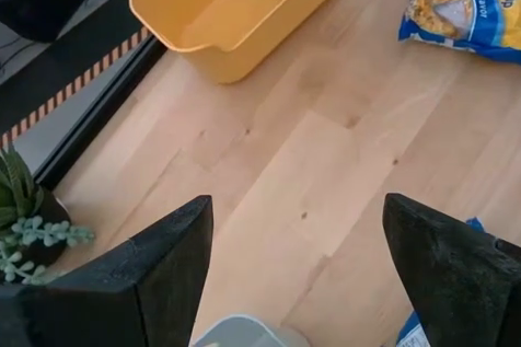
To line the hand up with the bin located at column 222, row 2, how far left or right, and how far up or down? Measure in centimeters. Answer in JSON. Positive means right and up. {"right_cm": -6.4, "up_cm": 8.0}
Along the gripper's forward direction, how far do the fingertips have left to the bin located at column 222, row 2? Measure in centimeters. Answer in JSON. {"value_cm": 35.4}
